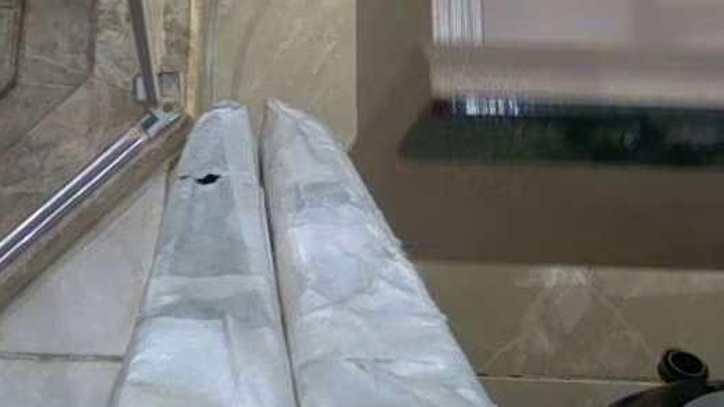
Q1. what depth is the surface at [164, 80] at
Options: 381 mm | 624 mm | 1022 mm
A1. 624 mm

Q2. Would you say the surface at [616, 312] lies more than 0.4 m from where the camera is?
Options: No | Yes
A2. Yes

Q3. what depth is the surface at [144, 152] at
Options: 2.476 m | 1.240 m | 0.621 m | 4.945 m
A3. 0.621 m

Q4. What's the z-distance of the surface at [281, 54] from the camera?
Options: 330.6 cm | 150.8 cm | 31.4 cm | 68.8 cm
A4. 68.8 cm

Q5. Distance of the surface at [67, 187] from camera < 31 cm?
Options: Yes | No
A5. No

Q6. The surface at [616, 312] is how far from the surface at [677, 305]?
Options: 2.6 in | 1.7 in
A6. 1.7 in

